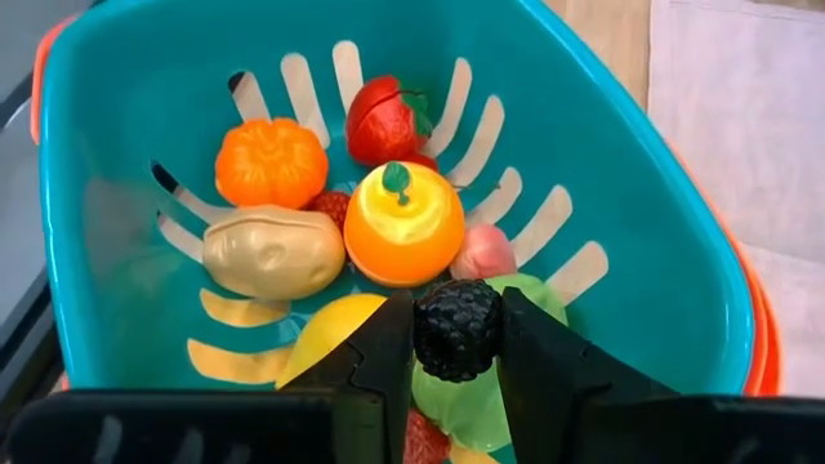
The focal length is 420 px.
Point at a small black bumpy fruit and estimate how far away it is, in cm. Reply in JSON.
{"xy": [456, 316], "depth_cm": 9.6}
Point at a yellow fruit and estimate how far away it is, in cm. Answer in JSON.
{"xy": [348, 311], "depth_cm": 15.8}
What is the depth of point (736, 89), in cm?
26.9
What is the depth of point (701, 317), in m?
0.11
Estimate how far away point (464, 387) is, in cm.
14.9
